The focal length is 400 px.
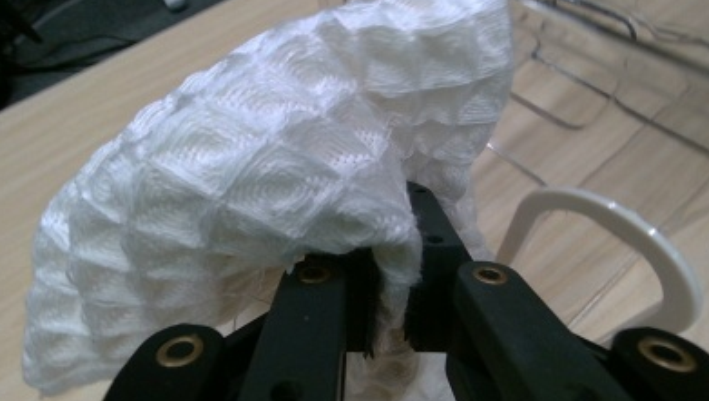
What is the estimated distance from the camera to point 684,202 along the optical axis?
19.7 cm

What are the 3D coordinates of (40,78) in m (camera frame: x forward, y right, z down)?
(1.304, -1.072, -0.415)

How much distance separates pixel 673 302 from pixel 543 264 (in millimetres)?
54

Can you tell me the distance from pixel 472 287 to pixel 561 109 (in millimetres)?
204

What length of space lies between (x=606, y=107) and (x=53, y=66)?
1678 millimetres

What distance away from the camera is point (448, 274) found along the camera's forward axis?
0.263 ft

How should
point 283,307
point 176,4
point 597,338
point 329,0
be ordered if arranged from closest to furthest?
1. point 283,307
2. point 597,338
3. point 329,0
4. point 176,4

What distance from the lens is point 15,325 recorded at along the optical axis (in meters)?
0.203

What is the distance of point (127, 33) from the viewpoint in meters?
1.383

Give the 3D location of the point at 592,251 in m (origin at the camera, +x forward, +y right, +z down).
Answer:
(0.190, 0.113, 0.024)

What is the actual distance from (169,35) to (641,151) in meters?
0.340

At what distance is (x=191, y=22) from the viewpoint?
32.1cm

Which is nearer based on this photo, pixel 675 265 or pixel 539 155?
pixel 675 265

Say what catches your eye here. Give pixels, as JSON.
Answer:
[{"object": "white waffle-textured cloth", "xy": [289, 147]}]

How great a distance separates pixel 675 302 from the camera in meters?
0.175

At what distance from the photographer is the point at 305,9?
312 millimetres

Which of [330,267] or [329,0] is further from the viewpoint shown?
[329,0]

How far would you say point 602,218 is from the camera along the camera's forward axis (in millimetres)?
197
